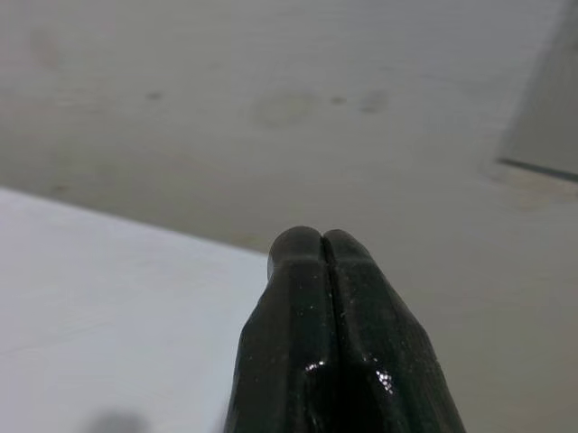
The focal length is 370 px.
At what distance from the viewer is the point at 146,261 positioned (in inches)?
13.06

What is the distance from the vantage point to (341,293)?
0.221ft

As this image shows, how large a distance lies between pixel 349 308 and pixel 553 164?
15.60 inches

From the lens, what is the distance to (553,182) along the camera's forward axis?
14.60 inches

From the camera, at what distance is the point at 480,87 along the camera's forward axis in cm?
35.3

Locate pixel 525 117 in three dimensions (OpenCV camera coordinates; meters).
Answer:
(0.227, -0.095, 0.353)

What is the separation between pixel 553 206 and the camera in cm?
38.0

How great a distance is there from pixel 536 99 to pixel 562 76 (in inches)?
1.04

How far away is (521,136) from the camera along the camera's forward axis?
14.18 inches

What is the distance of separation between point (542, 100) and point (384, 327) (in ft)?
1.25

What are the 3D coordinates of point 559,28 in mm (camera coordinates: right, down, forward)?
(235, -164, 320)

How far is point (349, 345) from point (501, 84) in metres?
0.38

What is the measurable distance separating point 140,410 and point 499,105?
392 mm

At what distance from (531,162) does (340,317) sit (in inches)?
15.35

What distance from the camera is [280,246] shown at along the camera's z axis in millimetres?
87

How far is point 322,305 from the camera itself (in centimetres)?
6.4

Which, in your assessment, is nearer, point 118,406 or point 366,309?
point 366,309

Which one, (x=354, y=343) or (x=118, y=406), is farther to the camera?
(x=118, y=406)

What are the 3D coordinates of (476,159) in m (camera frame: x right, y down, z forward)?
(0.193, -0.059, 0.380)

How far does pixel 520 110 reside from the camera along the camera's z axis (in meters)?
0.35
